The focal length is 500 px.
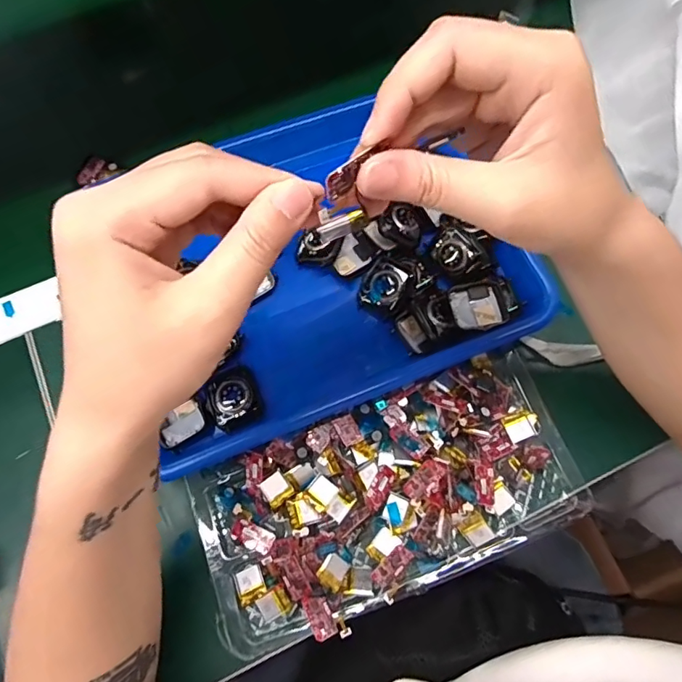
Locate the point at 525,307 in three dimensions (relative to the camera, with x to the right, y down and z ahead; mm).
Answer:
(140, -26, 379)

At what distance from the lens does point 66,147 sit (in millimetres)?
857

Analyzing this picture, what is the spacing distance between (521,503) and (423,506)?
0.077 m

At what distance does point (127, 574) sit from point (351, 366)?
8.36 inches

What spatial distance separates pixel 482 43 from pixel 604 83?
1.058 ft

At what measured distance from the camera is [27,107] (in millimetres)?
792

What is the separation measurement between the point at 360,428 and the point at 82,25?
87.7 centimetres

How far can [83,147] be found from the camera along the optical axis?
871 mm

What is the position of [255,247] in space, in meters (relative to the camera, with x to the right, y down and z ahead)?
(-0.028, -0.031, 0.165)

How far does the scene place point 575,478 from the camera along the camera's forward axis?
13.81 inches

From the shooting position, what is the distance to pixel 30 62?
78.1 cm

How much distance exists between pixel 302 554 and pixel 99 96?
89.1 cm

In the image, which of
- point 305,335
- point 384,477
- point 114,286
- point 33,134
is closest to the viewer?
point 114,286

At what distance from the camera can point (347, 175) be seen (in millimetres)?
177

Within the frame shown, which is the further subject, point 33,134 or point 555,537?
point 33,134

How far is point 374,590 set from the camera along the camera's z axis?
0.332m

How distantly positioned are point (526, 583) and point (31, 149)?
0.918m

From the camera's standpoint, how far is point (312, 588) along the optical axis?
0.327m

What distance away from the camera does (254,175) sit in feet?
0.554

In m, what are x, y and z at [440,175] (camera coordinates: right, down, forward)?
(0.036, -0.059, 0.180)

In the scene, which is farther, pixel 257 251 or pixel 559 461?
pixel 559 461

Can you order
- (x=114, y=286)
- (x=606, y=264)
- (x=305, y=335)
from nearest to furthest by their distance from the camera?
1. (x=114, y=286)
2. (x=606, y=264)
3. (x=305, y=335)

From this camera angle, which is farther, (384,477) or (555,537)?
(555,537)
